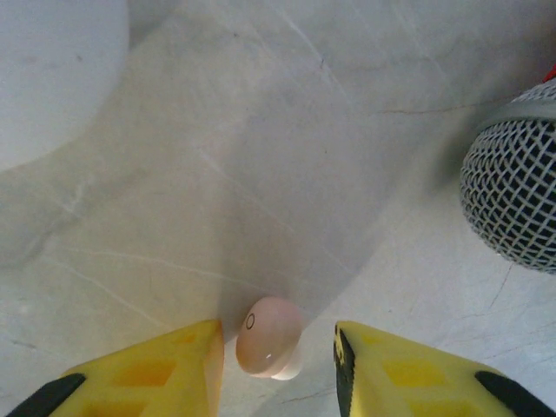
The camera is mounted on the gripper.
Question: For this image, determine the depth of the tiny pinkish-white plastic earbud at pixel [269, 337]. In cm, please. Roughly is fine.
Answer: The camera is 9 cm from the tiny pinkish-white plastic earbud at pixel [269, 337].

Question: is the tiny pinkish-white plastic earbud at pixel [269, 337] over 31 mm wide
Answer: No

